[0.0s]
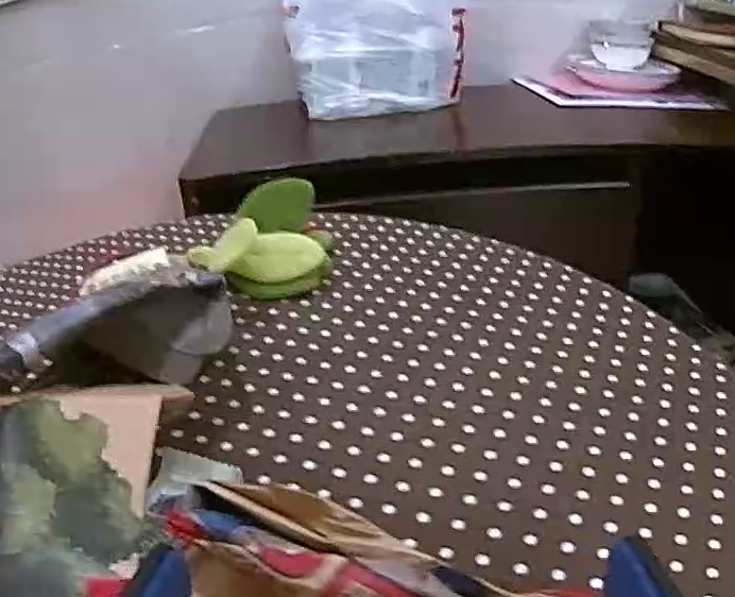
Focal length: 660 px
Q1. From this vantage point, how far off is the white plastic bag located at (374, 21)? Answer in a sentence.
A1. The white plastic bag located at (374, 21) sits about 87.5 centimetres away.

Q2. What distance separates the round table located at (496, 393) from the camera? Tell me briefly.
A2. 25.2 centimetres.

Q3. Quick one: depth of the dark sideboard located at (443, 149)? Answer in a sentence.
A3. The dark sideboard located at (443, 149) sits about 76.9 centimetres away.

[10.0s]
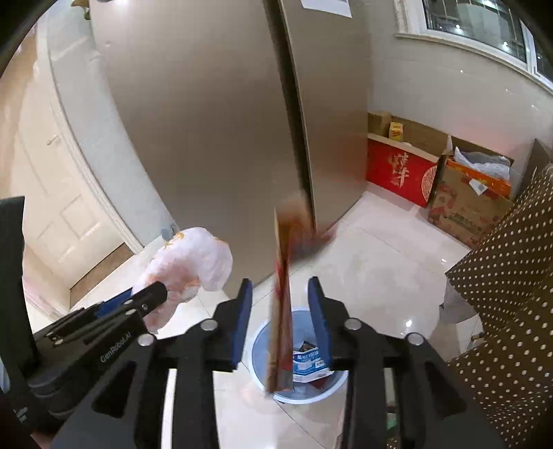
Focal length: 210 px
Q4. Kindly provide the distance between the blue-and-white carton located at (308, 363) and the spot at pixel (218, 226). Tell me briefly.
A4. Looks like 47.9 centimetres.

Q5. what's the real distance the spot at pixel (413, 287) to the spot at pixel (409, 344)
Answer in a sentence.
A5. That's roughly 83.9 centimetres.

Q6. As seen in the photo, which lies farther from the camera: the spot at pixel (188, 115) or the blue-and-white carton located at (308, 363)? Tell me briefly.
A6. Looks like the blue-and-white carton located at (308, 363).

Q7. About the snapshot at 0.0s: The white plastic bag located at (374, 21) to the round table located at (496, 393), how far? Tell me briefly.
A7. 75.9 centimetres or so.

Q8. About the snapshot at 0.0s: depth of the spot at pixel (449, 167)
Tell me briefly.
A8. Looks like 78.1 centimetres.

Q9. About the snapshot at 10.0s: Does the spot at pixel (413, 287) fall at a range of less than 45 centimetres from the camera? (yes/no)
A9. no

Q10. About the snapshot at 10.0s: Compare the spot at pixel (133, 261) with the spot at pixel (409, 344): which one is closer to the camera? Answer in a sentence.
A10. Pretty sure it's the spot at pixel (409, 344).

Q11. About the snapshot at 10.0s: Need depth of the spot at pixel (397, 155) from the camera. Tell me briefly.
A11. Close to 93.3 centimetres.

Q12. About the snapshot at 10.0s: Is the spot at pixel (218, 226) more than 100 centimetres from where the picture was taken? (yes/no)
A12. no

